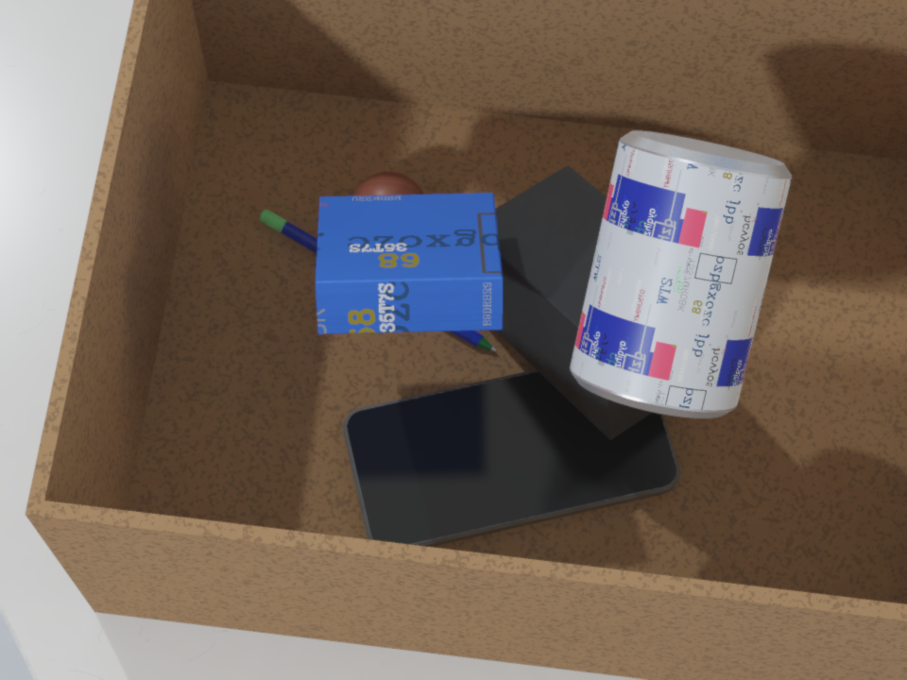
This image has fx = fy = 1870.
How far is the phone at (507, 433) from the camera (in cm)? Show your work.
Actual size: about 7.6 cm
Endpoints: (495, 379), (528, 524)
Apparent size = sqrt((528 - 495)^2 + (524 - 379)^2) = 149 px
Depth = focal length * actual size / apparent size = 1870 * 7.6 / 149 = 95.4 cm
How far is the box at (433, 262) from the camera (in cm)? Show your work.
Actual size: about 8.1 cm
Endpoints: (317, 265), (500, 261)
Apparent size = sqrt((500 - 317)^2 + (265 - 261)^2) = 183 px
Depth = focal length * actual size / apparent size = 1870 * 8.1 / 183 = 82.8 cm
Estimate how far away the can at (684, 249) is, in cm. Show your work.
Actual size: about 11.6 cm
Endpoints: (649, 411), (709, 142)
Apparent size = sqrt((709 - 649)^2 + (411 - 142)^2) = 276 px
Depth = focal length * actual size / apparent size = 1870 * 11.6 / 276 = 78.6 cm
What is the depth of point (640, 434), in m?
0.927
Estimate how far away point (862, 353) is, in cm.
95.4
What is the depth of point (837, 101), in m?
0.946
